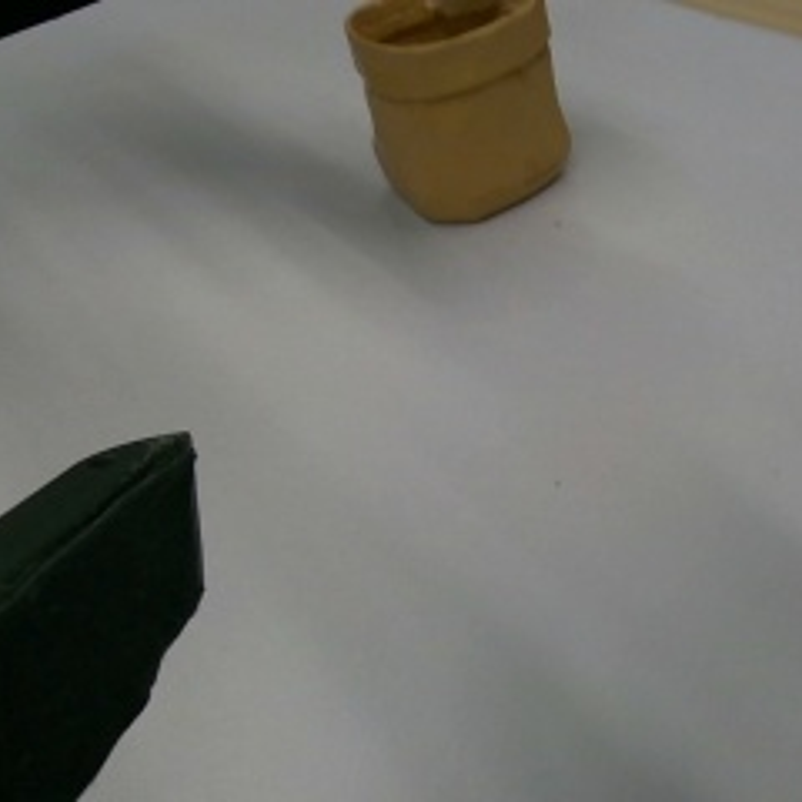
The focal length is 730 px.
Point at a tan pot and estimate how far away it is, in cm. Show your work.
Pixel: (459, 108)
Edge pixels: (371, 121), (555, 88)
Size in the image = sqrt((555 - 371)^2 + (121 - 88)^2) = 187 px
Physical size: about 7.4 cm
Depth = focal length * physical size / size in the image = 730 * 7.4 / 187 = 28.9 cm
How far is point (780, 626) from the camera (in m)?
0.185
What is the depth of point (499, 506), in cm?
22.0
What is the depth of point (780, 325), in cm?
24.9
